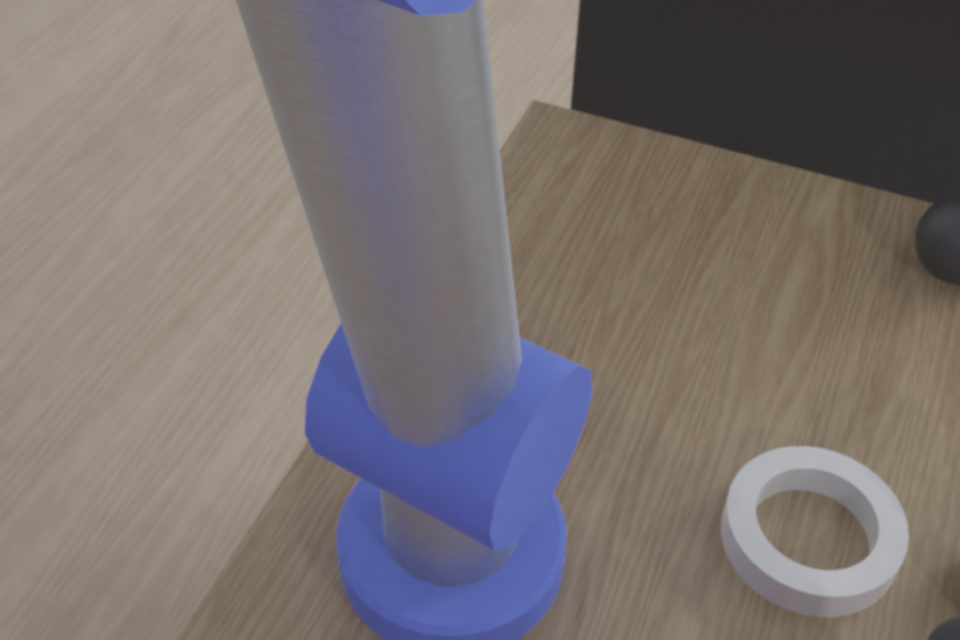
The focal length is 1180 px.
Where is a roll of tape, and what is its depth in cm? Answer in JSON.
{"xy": [797, 578], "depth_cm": 70.8}
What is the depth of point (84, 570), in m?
1.637
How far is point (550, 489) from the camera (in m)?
0.653
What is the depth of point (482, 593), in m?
0.686
